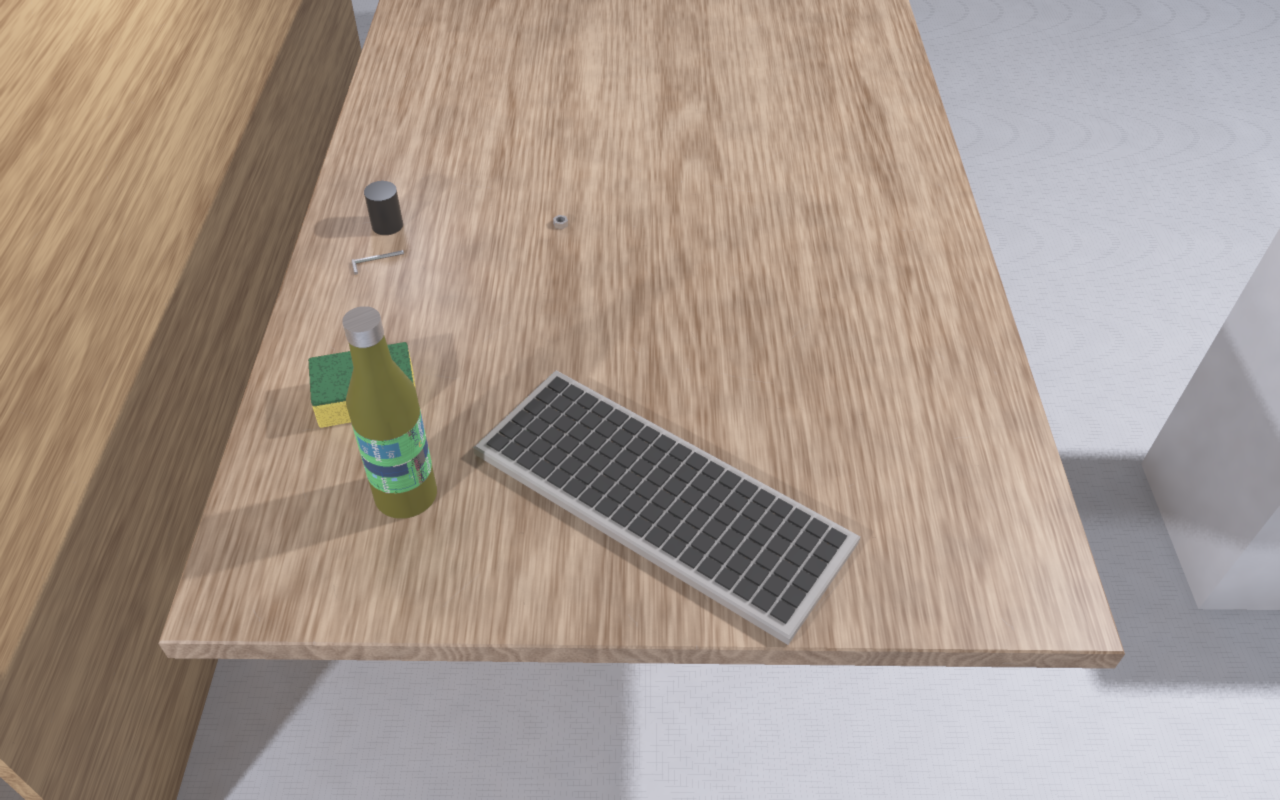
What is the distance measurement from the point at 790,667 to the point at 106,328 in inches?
41.99

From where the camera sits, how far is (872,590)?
3.119 feet

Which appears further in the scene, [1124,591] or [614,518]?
[1124,591]

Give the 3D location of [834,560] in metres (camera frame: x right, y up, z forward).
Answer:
(0.175, -0.145, 0.955)

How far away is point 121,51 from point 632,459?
84.0 cm

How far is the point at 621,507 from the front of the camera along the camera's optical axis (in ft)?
3.24

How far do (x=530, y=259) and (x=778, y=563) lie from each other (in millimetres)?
498

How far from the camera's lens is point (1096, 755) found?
1543 mm

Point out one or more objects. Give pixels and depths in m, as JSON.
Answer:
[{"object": "hex key", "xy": [373, 258], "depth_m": 1.238}, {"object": "cylinder", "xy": [383, 207], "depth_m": 1.241}]

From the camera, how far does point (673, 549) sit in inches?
37.67

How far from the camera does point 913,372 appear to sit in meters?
1.13

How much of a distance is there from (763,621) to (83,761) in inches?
33.37

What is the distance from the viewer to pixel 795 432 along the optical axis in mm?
1073

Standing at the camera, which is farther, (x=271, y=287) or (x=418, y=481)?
(x=271, y=287)

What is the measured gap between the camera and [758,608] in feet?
3.02

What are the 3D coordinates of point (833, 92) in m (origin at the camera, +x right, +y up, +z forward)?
(0.273, 0.433, 1.491)

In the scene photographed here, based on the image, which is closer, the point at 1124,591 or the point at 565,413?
the point at 565,413

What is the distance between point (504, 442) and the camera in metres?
1.04
